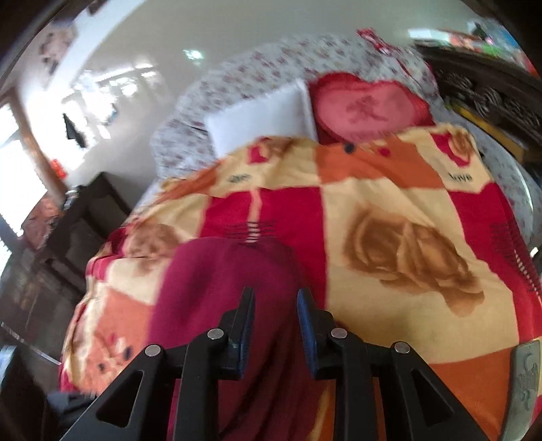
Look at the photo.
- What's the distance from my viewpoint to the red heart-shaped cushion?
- 50.3cm
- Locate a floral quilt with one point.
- (271, 61)
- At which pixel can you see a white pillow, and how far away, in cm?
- (257, 112), 61.6cm
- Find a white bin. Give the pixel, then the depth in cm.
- The camera can't see the white bin from here.
